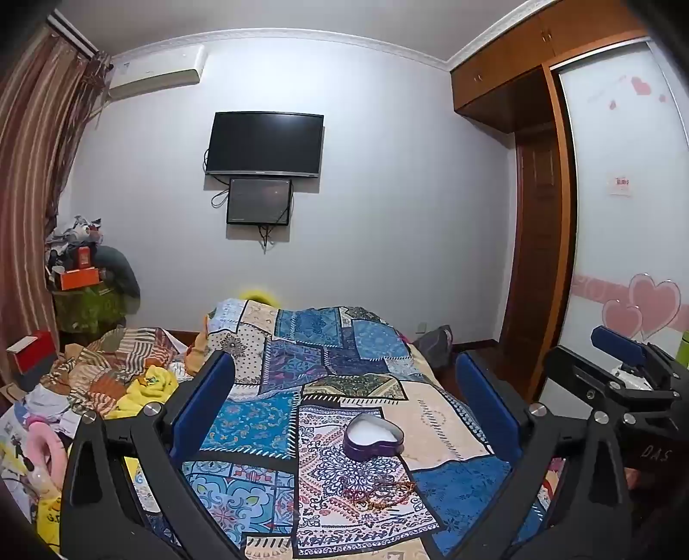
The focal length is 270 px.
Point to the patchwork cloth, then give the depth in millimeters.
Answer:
(259, 427), 410 millimeters

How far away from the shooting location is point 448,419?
465 millimetres

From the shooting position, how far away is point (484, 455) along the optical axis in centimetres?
33.7

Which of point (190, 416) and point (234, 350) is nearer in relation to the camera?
point (190, 416)

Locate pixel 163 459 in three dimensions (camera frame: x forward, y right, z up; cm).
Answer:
(4.5, -4.9, -4.9)

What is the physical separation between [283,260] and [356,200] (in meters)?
0.625

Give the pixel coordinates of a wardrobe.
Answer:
[620, 216]

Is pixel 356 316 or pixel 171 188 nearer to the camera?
pixel 356 316

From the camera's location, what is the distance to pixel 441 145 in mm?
1773

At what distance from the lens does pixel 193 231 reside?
4.926ft

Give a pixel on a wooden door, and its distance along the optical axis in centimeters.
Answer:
(538, 259), 169.3 centimeters

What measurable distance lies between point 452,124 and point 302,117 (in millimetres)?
1201

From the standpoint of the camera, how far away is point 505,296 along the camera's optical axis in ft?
6.841

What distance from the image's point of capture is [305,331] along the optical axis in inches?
38.88

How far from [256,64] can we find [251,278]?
157.0 centimetres

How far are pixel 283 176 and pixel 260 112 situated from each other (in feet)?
1.573

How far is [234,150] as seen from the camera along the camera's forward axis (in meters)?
1.402

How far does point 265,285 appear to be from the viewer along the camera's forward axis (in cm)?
167.4

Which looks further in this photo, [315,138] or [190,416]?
[315,138]

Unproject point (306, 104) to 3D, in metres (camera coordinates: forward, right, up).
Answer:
(1.517, -0.263, 1.188)

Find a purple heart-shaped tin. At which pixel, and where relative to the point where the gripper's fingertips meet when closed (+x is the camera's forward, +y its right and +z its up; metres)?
(373, 438), offset (0.249, 0.048, -0.232)
